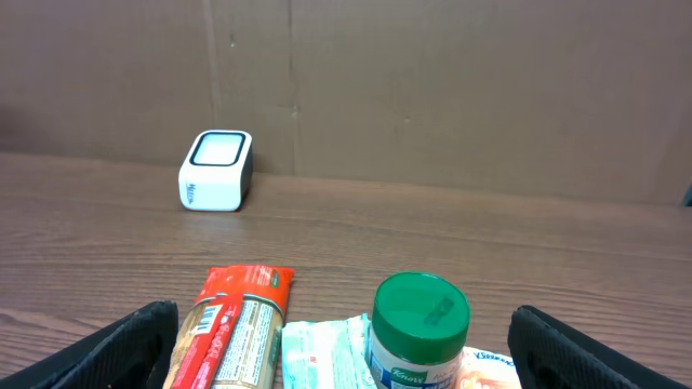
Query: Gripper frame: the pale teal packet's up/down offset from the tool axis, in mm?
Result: 155 millimetres down
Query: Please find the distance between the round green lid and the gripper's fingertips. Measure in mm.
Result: 153 millimetres
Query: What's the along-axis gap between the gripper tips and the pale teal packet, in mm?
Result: 124 millimetres
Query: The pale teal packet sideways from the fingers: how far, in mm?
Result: 17 millimetres to the left
